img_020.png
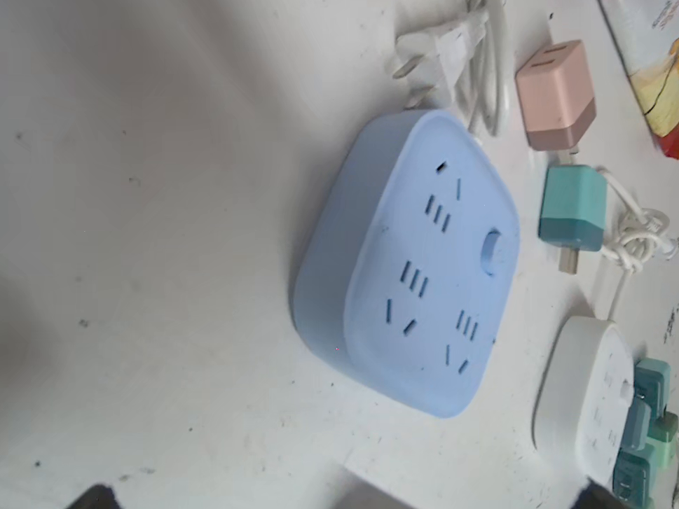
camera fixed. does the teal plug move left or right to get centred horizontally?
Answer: Left.
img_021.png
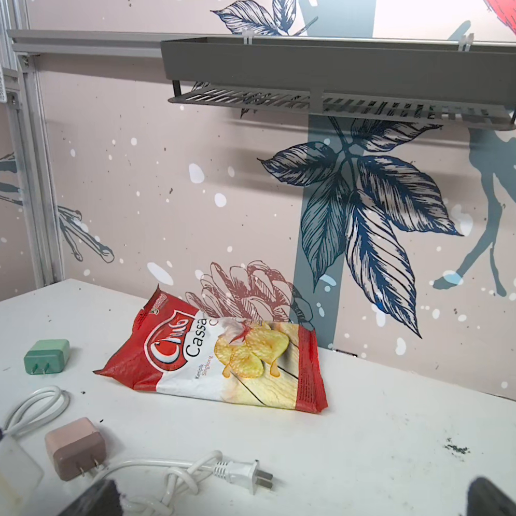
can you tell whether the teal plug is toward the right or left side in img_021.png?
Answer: Left.
